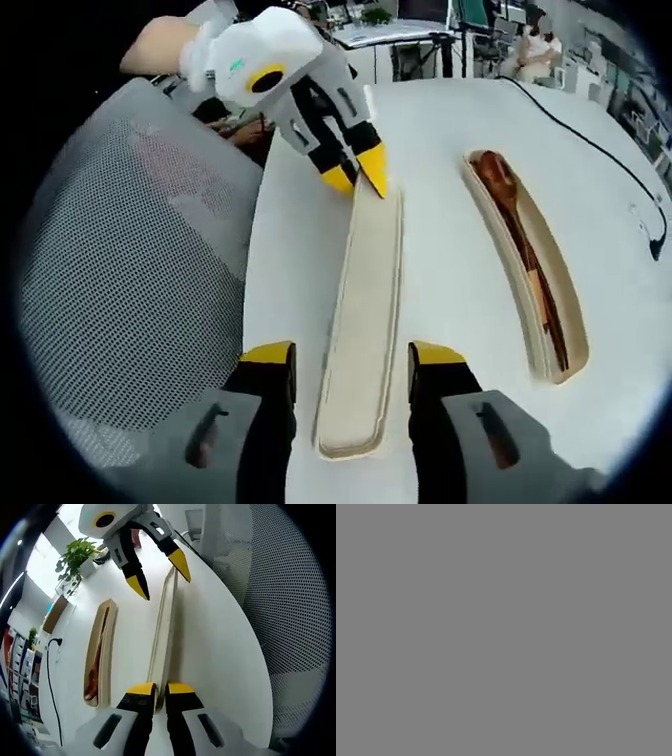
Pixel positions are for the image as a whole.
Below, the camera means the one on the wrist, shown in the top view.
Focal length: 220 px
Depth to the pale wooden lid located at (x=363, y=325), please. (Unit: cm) 13.6 centimeters from the camera.
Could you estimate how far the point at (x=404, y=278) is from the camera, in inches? Looks like 6.9 inches.
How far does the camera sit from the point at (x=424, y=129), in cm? It's 27.4 centimeters away.
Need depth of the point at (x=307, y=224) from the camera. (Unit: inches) Looks like 9.0 inches.
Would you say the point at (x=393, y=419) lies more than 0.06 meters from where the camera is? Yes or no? Yes.
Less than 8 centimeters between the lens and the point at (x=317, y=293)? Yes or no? No.
